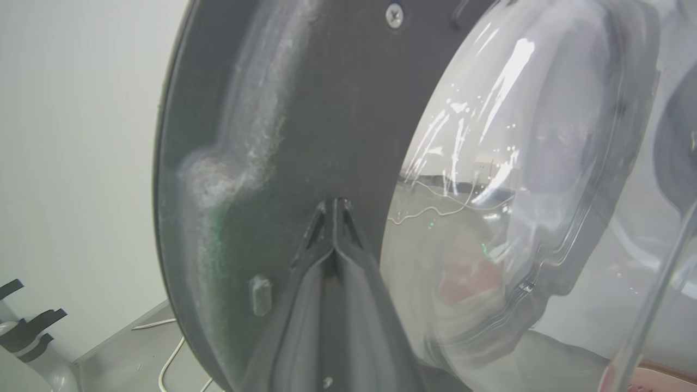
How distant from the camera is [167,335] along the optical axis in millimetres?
782

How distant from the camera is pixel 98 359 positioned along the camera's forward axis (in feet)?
2.274

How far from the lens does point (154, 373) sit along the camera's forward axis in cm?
66.8

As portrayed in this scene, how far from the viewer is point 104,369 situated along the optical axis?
67.1 cm

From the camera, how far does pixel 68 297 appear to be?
1.934 feet

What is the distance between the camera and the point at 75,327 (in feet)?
2.030

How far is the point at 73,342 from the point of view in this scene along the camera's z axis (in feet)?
2.048
